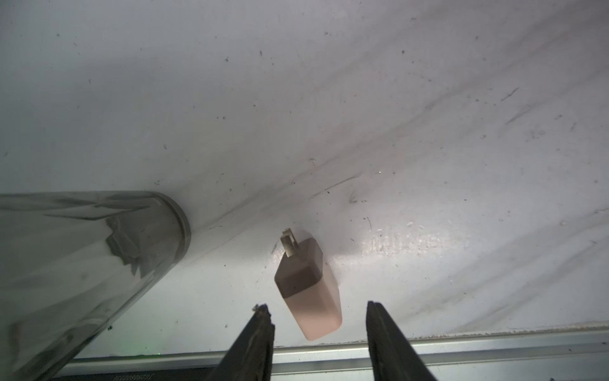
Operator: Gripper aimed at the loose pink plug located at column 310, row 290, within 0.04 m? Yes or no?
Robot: Yes.
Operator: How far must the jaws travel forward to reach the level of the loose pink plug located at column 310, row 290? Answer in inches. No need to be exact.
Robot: About 1 in.
